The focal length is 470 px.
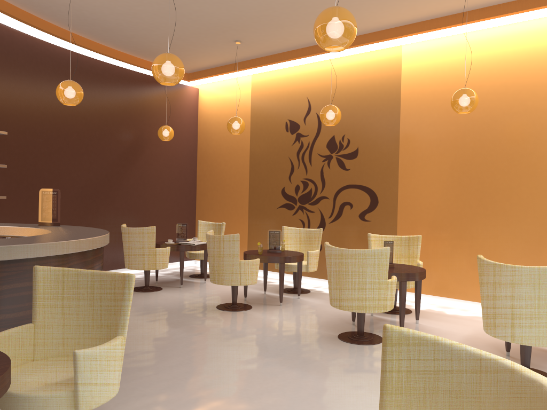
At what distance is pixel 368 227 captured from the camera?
762 cm

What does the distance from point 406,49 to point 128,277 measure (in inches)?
239

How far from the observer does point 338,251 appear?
4.77 m

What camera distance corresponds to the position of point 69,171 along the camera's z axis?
7.76 meters

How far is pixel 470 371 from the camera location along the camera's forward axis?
1.54m

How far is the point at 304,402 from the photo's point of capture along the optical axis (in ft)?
11.2

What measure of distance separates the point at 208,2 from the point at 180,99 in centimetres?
381

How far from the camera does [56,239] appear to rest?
370cm

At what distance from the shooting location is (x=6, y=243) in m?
3.34

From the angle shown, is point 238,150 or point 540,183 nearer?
point 540,183

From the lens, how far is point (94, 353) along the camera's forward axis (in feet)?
7.91

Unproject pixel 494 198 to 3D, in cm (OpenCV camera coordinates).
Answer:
(300, -8, 643)

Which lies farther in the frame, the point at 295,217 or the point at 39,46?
the point at 295,217

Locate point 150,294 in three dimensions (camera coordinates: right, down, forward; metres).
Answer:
(-1.81, 1.33, 7.00)

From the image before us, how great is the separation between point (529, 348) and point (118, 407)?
3.31 meters

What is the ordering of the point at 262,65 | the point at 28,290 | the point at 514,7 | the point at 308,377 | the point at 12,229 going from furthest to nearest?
1. the point at 262,65
2. the point at 514,7
3. the point at 12,229
4. the point at 308,377
5. the point at 28,290

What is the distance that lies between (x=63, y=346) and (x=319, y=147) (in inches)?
236

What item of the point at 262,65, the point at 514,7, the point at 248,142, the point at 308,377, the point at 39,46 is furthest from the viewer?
the point at 248,142

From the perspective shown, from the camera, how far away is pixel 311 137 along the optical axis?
8.33 meters

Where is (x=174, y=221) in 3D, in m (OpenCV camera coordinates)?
(-2.04, 0.35, 9.76)

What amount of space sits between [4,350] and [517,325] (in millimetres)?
3630

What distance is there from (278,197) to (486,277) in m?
5.16
